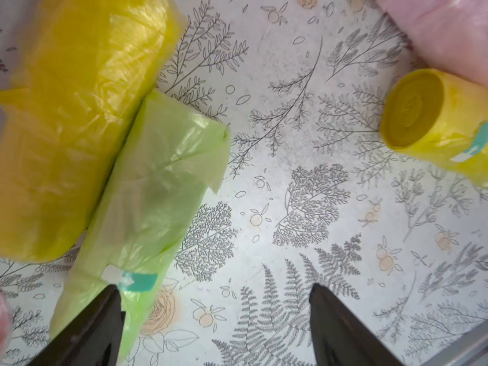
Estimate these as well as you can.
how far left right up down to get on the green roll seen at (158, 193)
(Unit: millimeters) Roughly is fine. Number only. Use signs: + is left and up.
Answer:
+32, +14
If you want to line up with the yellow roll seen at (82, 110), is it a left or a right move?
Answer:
left
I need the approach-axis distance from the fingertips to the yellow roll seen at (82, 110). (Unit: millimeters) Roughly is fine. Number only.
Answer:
51
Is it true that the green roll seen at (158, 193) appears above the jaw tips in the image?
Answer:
yes
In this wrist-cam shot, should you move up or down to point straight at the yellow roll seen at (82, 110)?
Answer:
up
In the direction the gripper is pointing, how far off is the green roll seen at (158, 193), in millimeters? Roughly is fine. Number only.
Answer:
42
